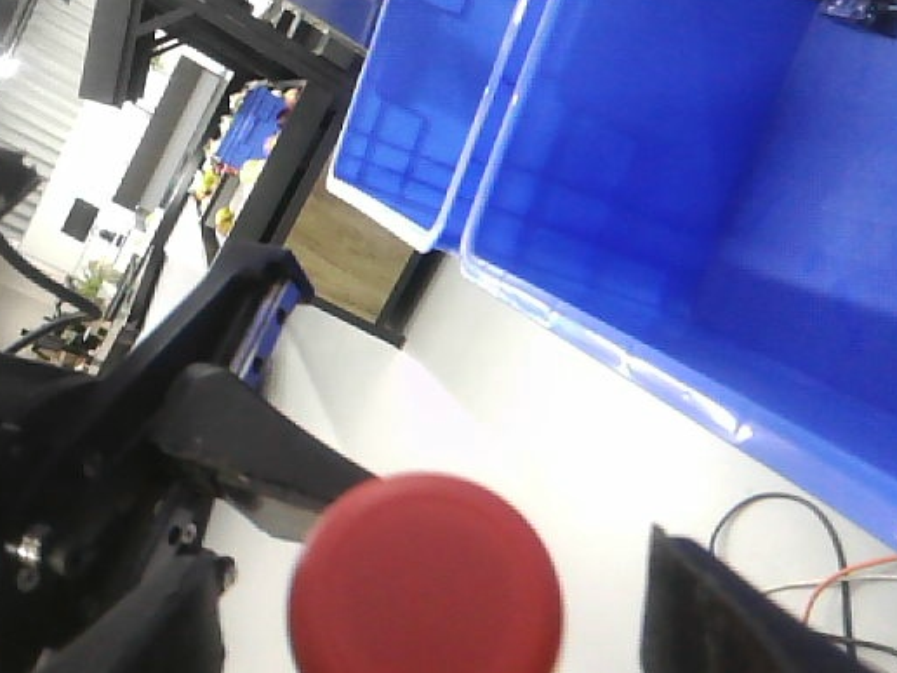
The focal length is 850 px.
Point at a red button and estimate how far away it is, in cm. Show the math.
Location: (425, 613)
Endpoints: (299, 563), (552, 670)
Span in the image = √((552 − 299)² + (670 − 563)²) = 275 px
Real span ≈ 3.6 cm
Depth = focal length × real span ÷ span in the image = 850 × 3.6 ÷ 275 = 11.1 cm
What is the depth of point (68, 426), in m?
0.177
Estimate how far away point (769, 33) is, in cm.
51.4
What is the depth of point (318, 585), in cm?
11.6
